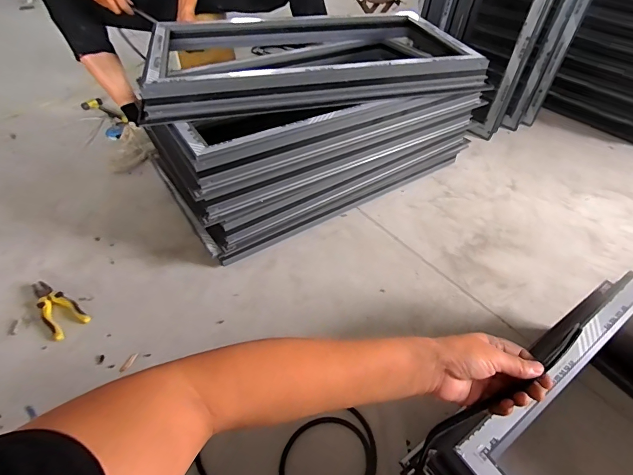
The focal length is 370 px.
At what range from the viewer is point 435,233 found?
1031 mm

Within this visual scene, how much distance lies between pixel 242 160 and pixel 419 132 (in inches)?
21.46

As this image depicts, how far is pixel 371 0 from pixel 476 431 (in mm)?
2334

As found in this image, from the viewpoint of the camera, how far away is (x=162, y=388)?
0.946 ft

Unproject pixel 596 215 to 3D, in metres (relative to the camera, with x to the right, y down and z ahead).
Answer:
(0.886, -0.068, 1.064)

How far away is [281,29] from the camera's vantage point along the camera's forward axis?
1256 millimetres

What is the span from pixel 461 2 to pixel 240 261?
1477 mm

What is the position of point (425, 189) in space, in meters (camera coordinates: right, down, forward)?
(0.359, -0.157, 1.168)

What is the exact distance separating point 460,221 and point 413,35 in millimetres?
725

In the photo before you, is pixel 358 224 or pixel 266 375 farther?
pixel 358 224

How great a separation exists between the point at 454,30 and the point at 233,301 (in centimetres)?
154.3

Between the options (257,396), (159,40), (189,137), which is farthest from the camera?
(159,40)

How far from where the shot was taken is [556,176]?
120.0 centimetres

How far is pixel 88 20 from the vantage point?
3.952 feet

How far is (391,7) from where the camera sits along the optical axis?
2066 mm

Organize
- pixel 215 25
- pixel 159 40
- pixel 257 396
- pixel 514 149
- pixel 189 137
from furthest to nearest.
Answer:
pixel 514 149
pixel 215 25
pixel 159 40
pixel 189 137
pixel 257 396

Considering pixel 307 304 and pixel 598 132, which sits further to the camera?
pixel 598 132

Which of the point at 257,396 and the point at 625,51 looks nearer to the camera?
the point at 257,396

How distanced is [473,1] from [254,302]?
1.610 m

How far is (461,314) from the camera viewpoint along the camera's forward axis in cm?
82.8

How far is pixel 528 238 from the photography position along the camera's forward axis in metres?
0.993

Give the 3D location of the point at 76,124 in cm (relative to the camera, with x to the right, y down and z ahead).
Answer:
(-89.7, -42.7, 150.3)

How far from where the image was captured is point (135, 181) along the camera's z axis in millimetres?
1311
